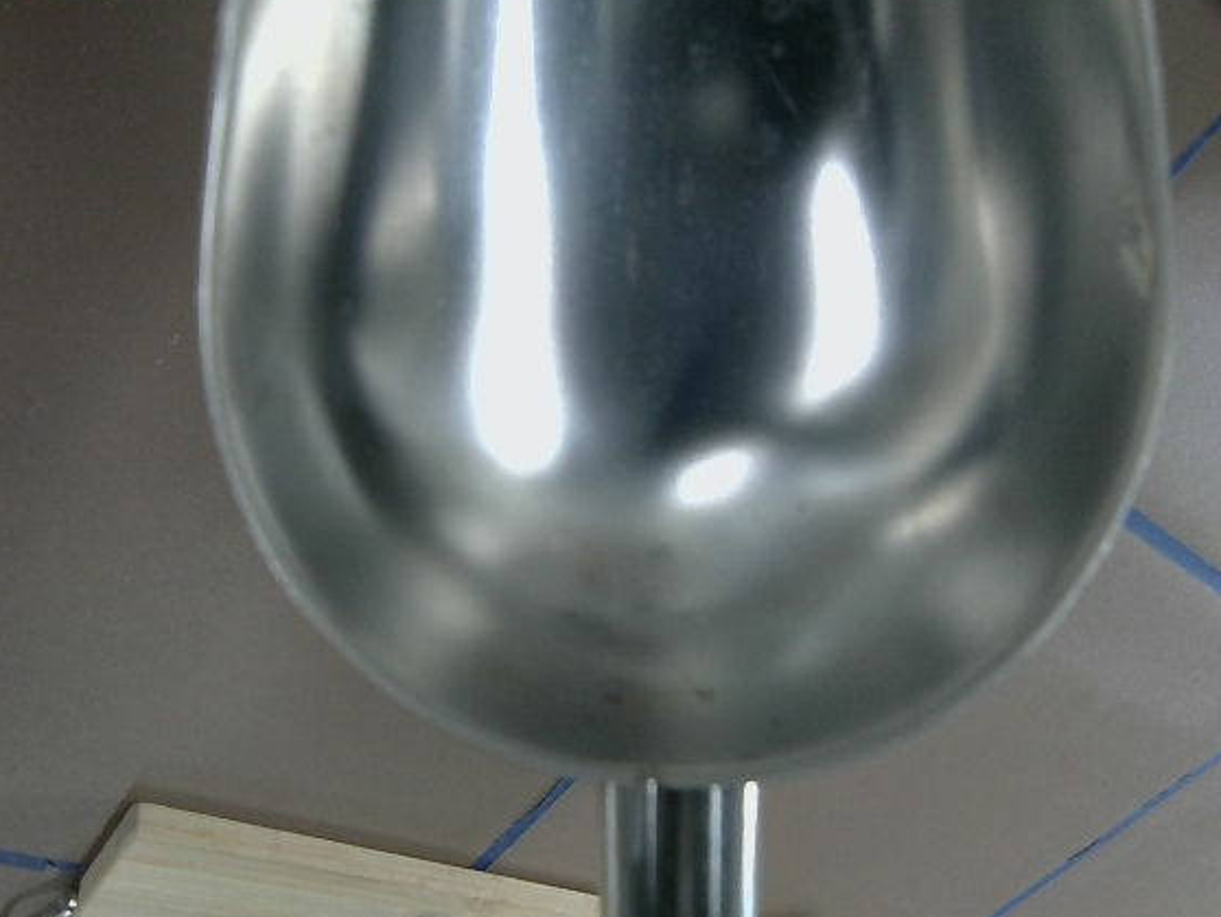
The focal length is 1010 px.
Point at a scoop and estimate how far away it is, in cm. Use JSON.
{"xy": [683, 349], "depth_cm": 11.9}
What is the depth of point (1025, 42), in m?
0.14
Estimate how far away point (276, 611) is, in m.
0.39
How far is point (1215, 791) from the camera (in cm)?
67.2
